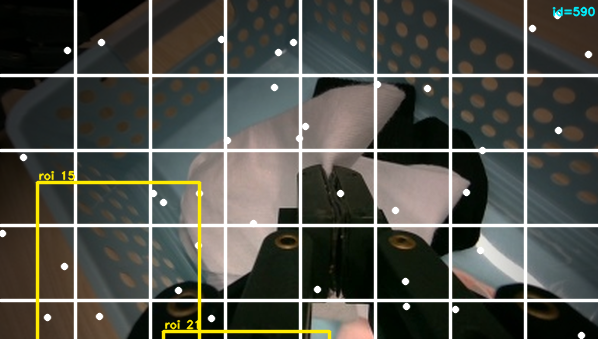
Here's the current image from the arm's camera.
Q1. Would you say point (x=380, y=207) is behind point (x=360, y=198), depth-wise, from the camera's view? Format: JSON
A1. {"estimate": true}

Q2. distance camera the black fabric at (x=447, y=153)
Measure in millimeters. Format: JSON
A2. {"estimate_mm": 183}

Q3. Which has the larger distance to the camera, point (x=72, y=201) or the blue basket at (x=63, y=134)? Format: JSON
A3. {"estimate": "blue basket at (x=63, y=134)"}

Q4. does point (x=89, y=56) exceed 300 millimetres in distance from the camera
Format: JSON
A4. {"estimate": false}

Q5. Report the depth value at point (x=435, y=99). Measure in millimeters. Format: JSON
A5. {"estimate_mm": 207}

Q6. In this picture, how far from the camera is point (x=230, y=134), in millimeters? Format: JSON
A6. {"estimate_mm": 237}

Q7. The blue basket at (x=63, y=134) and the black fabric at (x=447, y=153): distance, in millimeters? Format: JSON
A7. {"estimate_mm": 222}

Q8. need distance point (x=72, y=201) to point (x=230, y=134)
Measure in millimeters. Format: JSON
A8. {"estimate_mm": 114}

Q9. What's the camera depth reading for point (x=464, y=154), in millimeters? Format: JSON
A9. {"estimate_mm": 181}

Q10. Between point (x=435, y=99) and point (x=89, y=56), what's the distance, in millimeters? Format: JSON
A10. {"estimate_mm": 209}

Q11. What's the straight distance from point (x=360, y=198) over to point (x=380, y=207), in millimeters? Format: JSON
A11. {"estimate_mm": 81}

